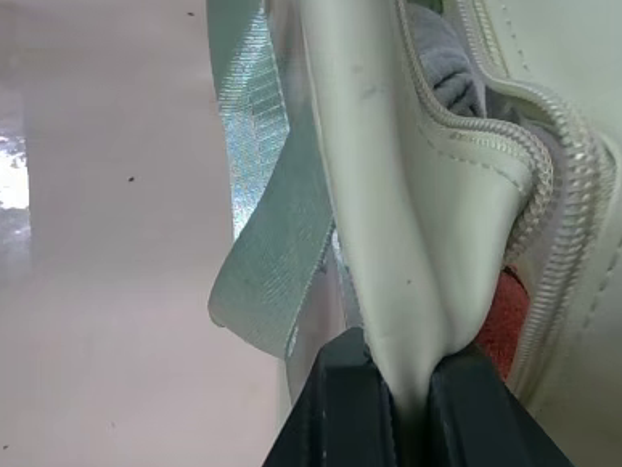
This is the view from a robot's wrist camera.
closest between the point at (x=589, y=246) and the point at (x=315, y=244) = point at (x=589, y=246)
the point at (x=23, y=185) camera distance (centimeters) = 28
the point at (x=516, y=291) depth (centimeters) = 9
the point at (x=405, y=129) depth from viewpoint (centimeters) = 9
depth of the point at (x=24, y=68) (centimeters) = 33
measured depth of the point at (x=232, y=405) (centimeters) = 22
